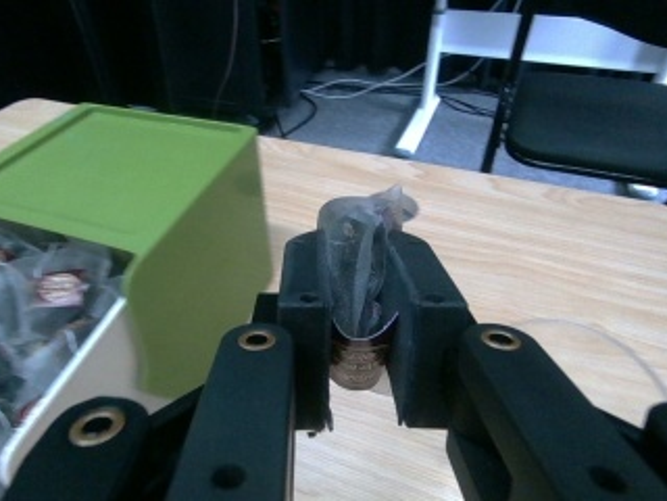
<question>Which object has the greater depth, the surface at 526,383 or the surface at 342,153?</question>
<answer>the surface at 342,153</answer>
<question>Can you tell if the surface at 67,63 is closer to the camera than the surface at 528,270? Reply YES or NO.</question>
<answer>NO</answer>
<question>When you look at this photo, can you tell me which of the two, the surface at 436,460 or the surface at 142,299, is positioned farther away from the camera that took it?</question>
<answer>the surface at 436,460</answer>
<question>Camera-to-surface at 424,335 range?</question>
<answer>3.1 inches</answer>
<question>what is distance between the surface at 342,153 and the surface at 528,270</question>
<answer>9.0 inches</answer>
